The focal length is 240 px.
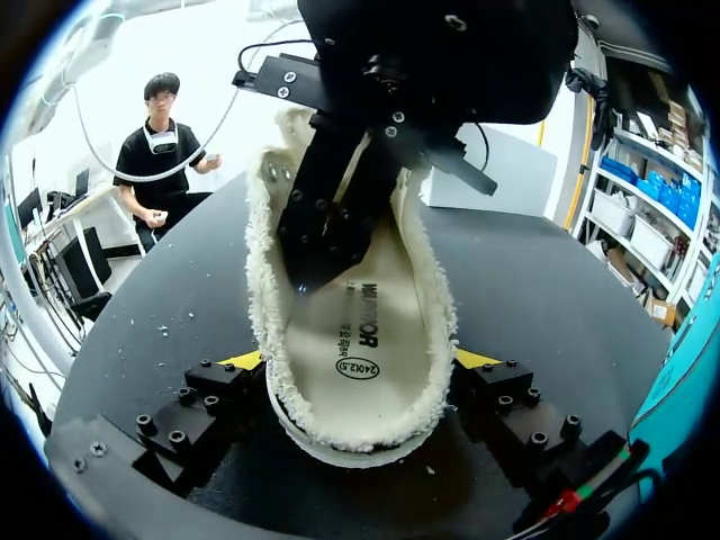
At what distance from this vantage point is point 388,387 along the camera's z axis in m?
0.084

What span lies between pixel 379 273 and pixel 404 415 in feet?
0.263

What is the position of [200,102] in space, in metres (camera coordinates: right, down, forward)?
(-0.954, -0.974, 0.908)

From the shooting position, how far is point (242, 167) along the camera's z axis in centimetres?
119.4

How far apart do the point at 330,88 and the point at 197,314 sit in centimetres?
15.9

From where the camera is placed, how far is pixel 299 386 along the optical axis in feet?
0.266

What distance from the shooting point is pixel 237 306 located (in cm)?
14.8

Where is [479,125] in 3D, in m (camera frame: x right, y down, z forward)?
(0.173, -0.207, 0.271)

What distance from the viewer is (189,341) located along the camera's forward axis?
0.117m

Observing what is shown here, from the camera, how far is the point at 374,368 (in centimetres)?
9.2

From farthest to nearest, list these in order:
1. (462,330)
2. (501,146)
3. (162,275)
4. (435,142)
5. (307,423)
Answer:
(501,146)
(162,275)
(462,330)
(435,142)
(307,423)

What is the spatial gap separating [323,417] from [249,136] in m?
1.444

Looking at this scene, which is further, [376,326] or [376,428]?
[376,326]

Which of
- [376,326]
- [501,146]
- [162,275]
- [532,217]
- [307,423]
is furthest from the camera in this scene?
[532,217]

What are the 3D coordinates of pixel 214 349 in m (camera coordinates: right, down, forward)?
(-0.088, 0.049, 0.116)

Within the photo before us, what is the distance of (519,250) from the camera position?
247 millimetres

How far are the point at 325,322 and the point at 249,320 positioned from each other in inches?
2.38

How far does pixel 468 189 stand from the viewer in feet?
1.088

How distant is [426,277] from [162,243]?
29.8 centimetres

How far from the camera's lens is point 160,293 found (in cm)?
14.8

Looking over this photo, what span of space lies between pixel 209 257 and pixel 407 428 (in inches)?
8.60

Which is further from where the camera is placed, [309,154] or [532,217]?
[532,217]
